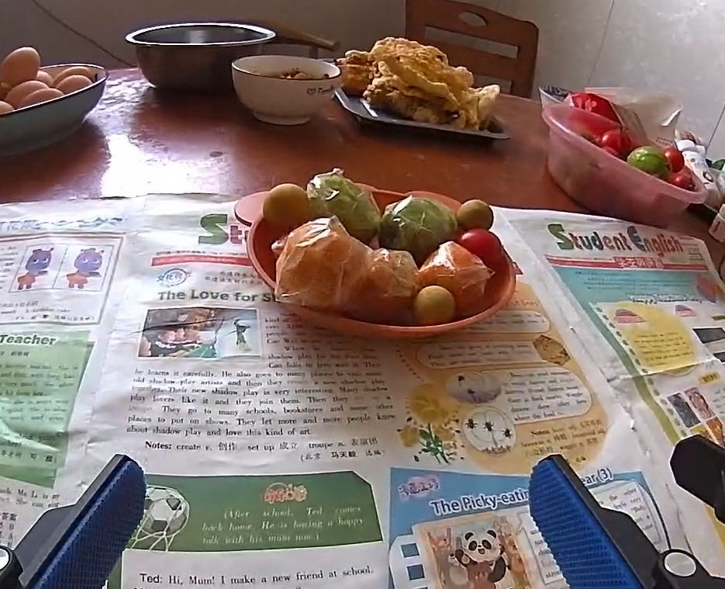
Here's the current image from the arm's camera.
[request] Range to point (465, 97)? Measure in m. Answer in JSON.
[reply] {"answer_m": 0.557}
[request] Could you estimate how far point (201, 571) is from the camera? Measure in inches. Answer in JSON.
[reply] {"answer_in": 5.6}
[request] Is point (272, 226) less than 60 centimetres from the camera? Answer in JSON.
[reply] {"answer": true}
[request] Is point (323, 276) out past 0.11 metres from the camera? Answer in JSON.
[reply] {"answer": true}
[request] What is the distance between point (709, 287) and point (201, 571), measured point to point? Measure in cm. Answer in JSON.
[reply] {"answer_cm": 50.1}
